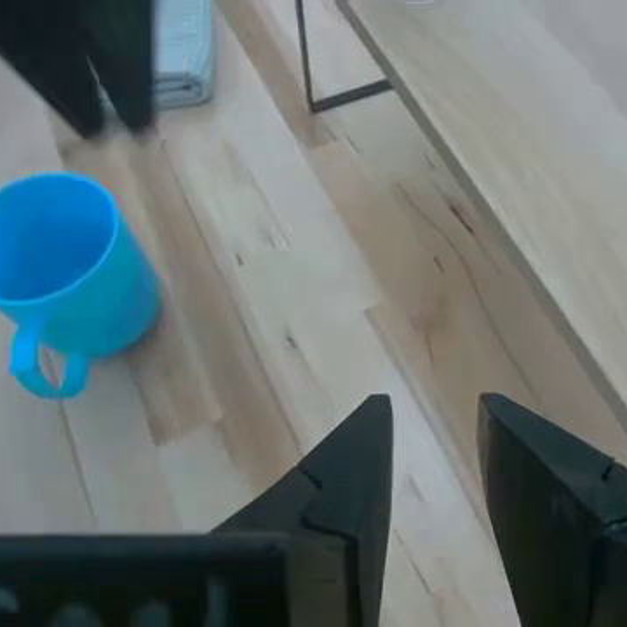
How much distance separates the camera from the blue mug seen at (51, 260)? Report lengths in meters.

about 0.361 m

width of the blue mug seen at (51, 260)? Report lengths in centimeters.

about 7.5 cm

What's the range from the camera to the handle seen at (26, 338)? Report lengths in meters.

about 0.290 m

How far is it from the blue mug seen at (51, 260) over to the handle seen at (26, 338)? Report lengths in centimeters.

about 9.1 cm

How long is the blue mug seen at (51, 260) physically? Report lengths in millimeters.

about 110 mm

